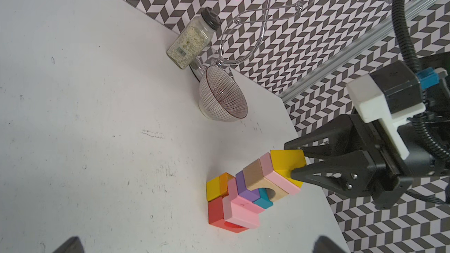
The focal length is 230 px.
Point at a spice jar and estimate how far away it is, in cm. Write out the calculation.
Pixel: (192, 41)
Edges: (184, 29), (205, 46)
Apparent size = sqrt((205 - 184)^2 + (46 - 29)^2) = 27 px
True size ≈ 5.1 cm
Distance = focal length * true size / apparent size = 230 * 5.1 / 27 = 43.4 cm
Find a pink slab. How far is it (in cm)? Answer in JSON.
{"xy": [280, 179], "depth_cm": 29.5}
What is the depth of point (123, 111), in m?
0.330
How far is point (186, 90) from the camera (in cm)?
46.9
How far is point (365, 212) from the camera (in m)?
0.679
